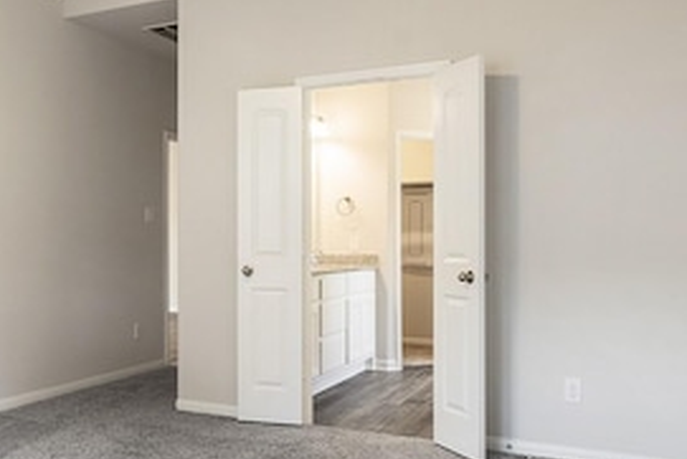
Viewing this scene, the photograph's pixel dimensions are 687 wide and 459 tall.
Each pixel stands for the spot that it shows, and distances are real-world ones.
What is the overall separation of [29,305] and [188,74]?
6.31 ft

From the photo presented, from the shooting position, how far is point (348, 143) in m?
6.91

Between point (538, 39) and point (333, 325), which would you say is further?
point (333, 325)

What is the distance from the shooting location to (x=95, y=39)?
5.44 metres

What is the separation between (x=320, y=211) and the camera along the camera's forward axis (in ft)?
23.2

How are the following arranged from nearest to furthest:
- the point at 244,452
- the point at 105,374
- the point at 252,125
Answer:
1. the point at 244,452
2. the point at 252,125
3. the point at 105,374

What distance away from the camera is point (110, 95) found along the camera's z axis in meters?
5.63

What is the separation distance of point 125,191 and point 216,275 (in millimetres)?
1626

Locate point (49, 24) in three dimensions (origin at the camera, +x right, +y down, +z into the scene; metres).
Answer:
(-2.13, -1.49, 4.94)

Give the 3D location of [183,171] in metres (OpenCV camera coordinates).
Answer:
(-1.08, -0.39, 4.75)

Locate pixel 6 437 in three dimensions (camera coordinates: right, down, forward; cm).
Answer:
(-190, 118, 382)

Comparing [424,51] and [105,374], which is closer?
[424,51]

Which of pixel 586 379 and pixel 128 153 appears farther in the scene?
pixel 128 153

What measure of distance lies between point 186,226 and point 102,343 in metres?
1.46

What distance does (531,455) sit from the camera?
13.2ft

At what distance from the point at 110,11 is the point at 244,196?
175cm

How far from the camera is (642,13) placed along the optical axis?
12.9ft

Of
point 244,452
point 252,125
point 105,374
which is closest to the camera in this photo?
point 244,452

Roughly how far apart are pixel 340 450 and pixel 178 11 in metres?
3.03

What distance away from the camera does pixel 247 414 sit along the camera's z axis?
4.49 metres

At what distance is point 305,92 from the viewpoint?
4481 millimetres

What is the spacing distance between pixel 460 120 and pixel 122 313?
3217mm

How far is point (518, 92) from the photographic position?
4.10 meters
